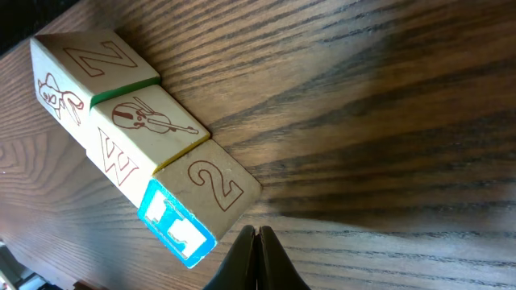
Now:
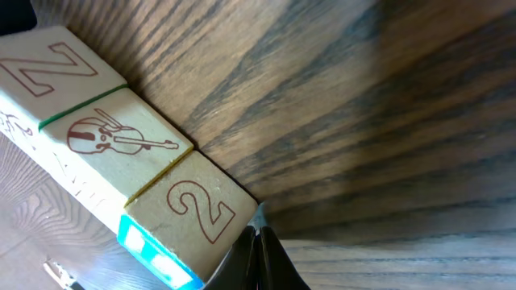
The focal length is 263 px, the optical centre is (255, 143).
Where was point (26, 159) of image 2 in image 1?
[8, 112]
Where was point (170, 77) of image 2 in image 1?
[202, 92]
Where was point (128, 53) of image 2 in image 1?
[171, 63]
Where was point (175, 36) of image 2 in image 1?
[219, 65]
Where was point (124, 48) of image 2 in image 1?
[169, 58]
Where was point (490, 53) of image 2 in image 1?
[422, 146]
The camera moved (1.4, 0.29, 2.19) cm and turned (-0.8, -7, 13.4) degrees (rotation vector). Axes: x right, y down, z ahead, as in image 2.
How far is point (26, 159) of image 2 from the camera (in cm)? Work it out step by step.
Same point in image 1: (8, 112)
Lens distortion: small
Without the rotation = (8, 112) rotated by (0.8, 7, -13.4) degrees = (61, 160)
Shift in x = 61 - 26 = 35 px
Pixels from centre = 61 - 255 = -194 px
Depth = (focal length * move right - pixels from centre * move ahead) / shift = (263 * 1.4 - (-194) * 2.19) / 35 = (368.2 - (-424.86)) / 35 = 793.06 / 35 = 22.7 cm
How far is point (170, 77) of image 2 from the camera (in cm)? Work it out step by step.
Same point in image 1: (202, 92)
Lens distortion: small
Without the rotation = (202, 92) rotated by (0.8, 7, -13.4) degrees = (224, 99)
Shift in x = 224 - 170 = 54 px
Pixels from centre = 224 - 255 = -31 px
Depth = (focal length * move right - pixels from centre * move ahead) / shift = (263 * 1.4 - (-31) * 2.19) / 54 = (368.2 - (-67.89)) / 54 = 436.09 / 54 = 8.1 cm
